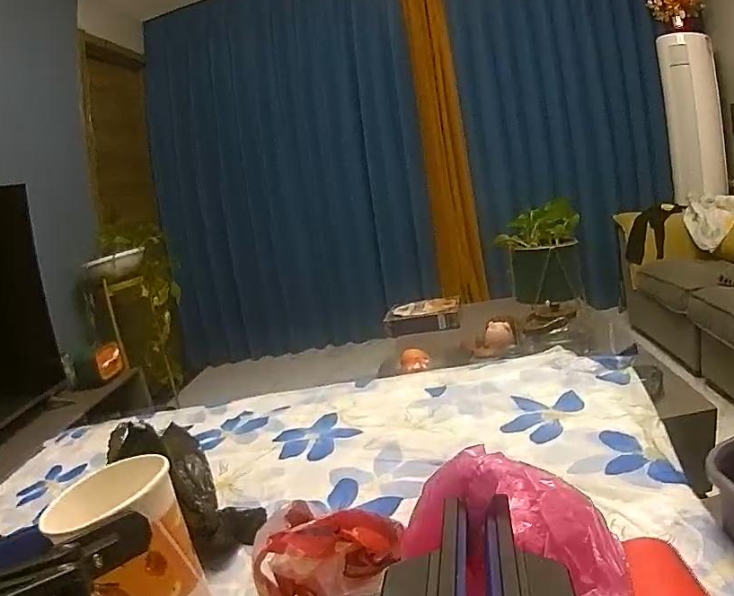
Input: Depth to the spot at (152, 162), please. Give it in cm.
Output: 348.2cm from the camera.
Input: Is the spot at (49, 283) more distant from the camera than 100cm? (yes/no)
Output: Yes.
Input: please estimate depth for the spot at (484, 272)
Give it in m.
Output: About 3.379m from the camera.
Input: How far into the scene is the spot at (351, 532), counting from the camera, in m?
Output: Close to 0.281m.
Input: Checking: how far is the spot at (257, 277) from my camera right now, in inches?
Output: Depth: 139.1in.
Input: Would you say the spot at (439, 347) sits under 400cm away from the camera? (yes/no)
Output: Yes.
